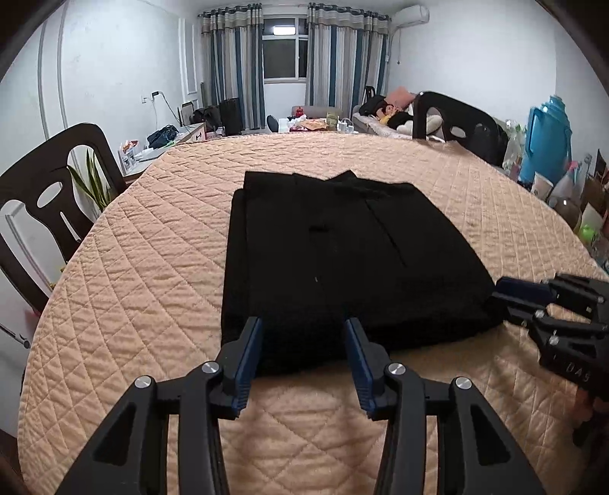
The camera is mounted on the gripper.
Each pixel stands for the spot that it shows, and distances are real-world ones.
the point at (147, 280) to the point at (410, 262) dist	21.8cm
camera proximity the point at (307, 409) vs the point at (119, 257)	the point at (307, 409)
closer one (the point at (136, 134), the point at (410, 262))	the point at (410, 262)
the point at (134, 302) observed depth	15.8cm
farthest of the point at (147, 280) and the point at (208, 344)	the point at (147, 280)
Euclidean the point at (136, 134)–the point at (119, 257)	209.0cm
